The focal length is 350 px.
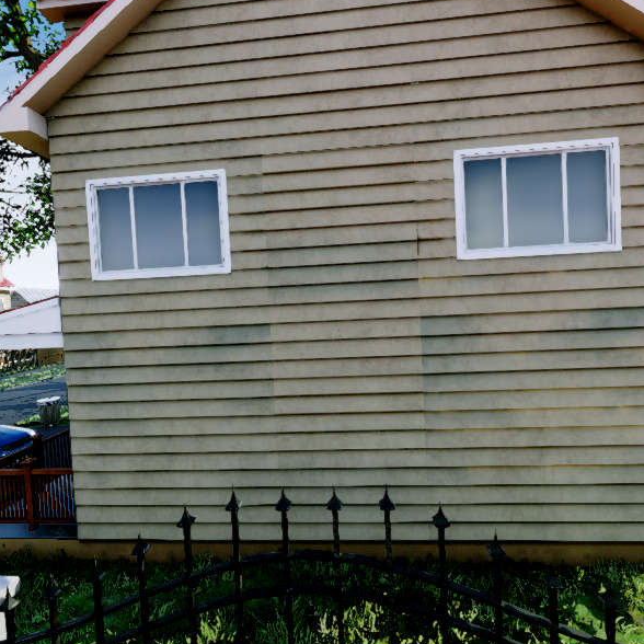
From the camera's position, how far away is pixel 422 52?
4388mm

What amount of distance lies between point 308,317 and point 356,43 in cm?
360

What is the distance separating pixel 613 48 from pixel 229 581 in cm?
832

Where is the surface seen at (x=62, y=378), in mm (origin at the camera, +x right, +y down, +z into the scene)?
(-16444, 3589, 22795)

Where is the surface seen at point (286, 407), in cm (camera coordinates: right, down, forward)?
(-48, 117, 481)

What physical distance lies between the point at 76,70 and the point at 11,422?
14.2m

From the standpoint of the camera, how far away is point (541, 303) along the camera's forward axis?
4405 millimetres

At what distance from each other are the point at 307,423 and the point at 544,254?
3.79 m

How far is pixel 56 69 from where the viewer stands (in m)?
4.61

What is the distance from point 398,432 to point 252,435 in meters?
1.99

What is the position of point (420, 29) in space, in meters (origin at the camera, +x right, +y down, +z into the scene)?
(1.25, -3.73, 4.38)

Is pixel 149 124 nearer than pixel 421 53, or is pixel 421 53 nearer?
pixel 421 53

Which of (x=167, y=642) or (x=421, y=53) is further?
(x=421, y=53)

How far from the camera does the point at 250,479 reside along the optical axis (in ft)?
16.1

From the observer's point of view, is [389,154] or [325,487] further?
[325,487]

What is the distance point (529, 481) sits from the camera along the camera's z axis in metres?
4.53

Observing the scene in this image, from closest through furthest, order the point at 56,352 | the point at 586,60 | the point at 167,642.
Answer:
1. the point at 167,642
2. the point at 586,60
3. the point at 56,352

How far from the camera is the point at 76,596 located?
4.64m

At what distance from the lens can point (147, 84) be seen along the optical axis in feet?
15.6

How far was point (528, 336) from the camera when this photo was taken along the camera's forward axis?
445cm

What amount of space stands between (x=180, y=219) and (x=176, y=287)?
0.94 meters

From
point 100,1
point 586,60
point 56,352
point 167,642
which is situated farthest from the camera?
point 56,352

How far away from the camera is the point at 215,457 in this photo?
496cm
